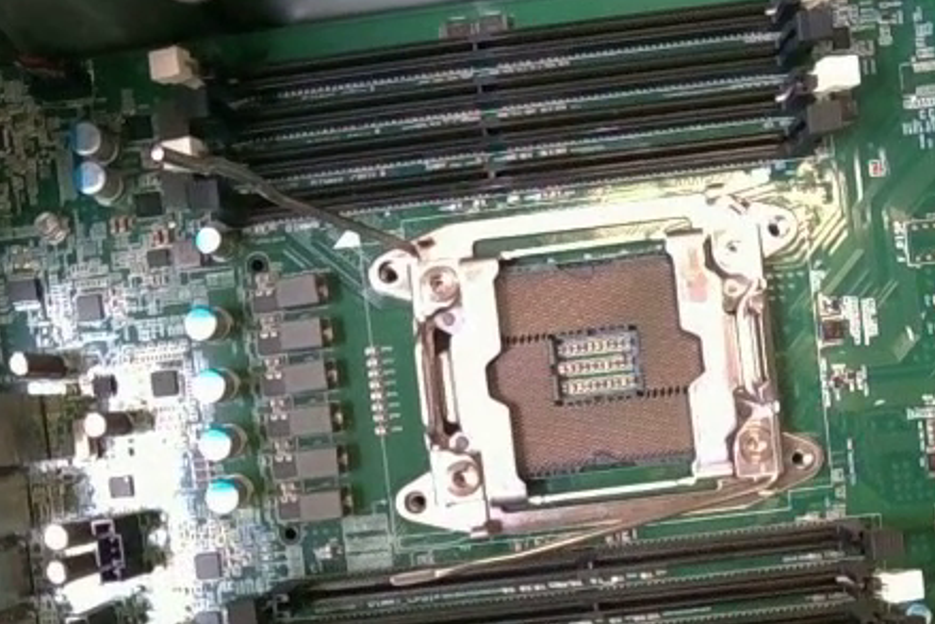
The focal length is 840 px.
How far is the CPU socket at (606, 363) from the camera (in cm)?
19.7
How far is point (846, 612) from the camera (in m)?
0.198
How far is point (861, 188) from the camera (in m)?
0.201
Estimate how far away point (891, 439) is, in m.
0.202
